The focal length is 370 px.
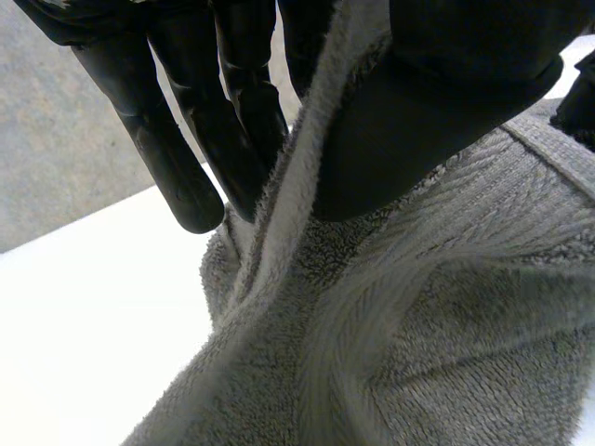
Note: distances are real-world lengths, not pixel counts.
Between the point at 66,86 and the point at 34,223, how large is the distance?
24.5 centimetres

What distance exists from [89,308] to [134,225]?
19.6cm

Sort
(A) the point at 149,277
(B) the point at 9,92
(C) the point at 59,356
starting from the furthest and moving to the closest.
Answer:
(B) the point at 9,92, (A) the point at 149,277, (C) the point at 59,356

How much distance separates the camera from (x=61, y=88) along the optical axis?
1.975 ft

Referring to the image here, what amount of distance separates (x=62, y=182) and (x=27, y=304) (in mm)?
285

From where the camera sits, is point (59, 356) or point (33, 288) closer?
point (59, 356)

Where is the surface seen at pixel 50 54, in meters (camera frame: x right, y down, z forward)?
(-0.399, -0.277, 0.582)

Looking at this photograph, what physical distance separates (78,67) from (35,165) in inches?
7.19

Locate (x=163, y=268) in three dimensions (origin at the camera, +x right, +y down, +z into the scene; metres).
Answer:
(-0.164, 0.051, 0.443)

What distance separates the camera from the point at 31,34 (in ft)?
1.854

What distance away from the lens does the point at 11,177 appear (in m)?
0.608

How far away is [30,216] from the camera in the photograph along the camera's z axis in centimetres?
63.6

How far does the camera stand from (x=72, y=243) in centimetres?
58.3

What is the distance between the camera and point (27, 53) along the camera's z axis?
569 millimetres

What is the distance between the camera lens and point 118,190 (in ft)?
2.255

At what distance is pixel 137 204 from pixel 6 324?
0.954 feet

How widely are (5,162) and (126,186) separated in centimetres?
18.7

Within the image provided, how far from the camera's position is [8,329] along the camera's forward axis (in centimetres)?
38.7

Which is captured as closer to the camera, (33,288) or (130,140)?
(33,288)

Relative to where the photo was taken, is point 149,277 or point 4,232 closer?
point 149,277

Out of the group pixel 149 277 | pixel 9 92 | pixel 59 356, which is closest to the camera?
pixel 59 356

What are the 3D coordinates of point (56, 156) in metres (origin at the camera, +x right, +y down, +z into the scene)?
(-0.420, -0.121, 0.627)

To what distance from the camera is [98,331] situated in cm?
36.6
